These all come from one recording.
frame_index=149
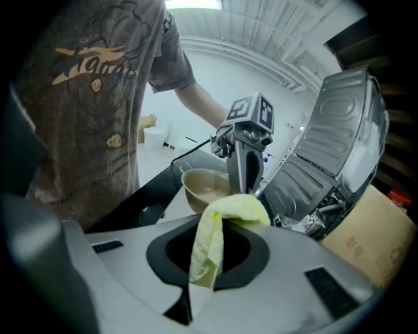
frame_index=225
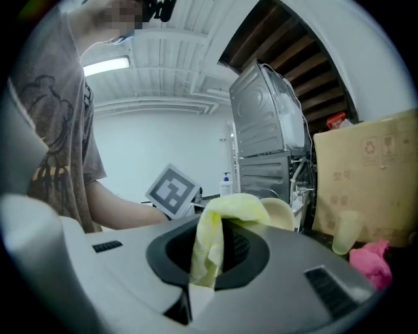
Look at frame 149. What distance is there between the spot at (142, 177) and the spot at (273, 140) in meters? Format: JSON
{"result_m": 2.79}

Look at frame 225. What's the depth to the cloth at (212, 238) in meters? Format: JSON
{"result_m": 0.07}

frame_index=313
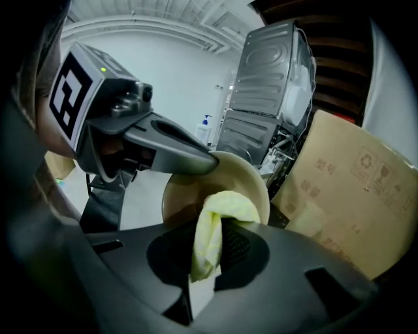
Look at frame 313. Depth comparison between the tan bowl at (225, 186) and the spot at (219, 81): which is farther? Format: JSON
{"result": "spot at (219, 81)"}

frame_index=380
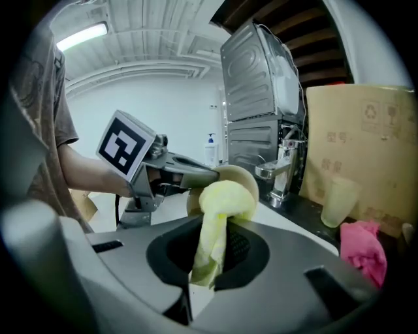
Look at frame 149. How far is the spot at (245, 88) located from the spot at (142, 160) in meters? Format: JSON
{"result_m": 2.67}

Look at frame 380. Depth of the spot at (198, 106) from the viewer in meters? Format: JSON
{"result_m": 2.06}

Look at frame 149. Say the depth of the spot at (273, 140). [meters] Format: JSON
{"result_m": 1.96}

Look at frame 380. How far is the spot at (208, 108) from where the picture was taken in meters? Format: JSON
{"result_m": 2.17}

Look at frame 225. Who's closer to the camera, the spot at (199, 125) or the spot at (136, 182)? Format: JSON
{"result": "spot at (136, 182)"}

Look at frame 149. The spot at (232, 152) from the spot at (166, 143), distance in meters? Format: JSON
{"result_m": 2.65}

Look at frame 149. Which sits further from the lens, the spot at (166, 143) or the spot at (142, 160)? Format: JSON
{"result": "spot at (166, 143)"}

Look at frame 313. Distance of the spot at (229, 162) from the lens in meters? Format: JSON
{"result_m": 0.12}

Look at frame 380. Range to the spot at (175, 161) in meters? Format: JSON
{"result_m": 0.15}

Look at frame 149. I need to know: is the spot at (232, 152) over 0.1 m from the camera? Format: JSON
{"result": true}

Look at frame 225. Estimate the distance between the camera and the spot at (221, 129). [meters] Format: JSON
{"result_m": 2.55}

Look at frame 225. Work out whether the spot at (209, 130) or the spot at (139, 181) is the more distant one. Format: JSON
{"result": "spot at (209, 130)"}

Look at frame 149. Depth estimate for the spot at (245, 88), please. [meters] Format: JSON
{"result_m": 1.67}

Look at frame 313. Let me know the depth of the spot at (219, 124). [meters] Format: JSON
{"result_m": 2.44}

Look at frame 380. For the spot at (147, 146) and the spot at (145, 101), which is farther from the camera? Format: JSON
{"result": "spot at (145, 101)"}

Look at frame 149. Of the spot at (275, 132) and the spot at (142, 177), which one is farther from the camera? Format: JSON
{"result": "spot at (275, 132)"}

